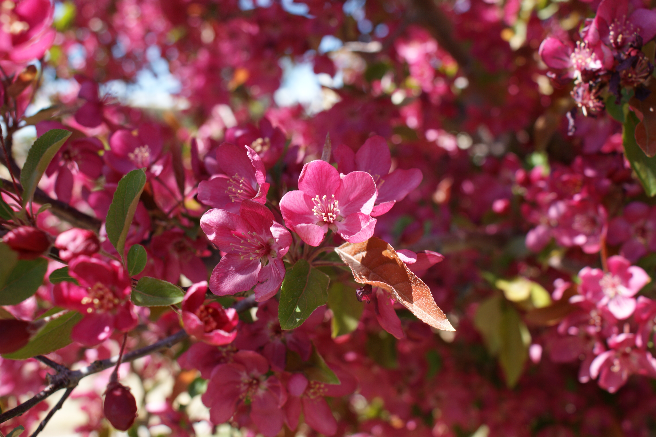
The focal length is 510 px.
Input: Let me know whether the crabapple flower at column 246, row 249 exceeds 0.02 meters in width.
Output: Yes
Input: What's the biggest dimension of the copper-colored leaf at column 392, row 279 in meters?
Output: 0.048 meters
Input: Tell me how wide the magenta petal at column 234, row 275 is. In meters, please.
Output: 0.014 meters
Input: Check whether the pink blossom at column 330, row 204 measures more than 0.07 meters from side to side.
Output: No
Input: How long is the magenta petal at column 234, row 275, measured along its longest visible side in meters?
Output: 0.021 meters
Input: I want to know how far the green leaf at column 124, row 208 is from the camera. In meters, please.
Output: 0.186 meters
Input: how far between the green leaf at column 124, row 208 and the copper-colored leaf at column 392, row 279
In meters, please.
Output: 0.100 meters
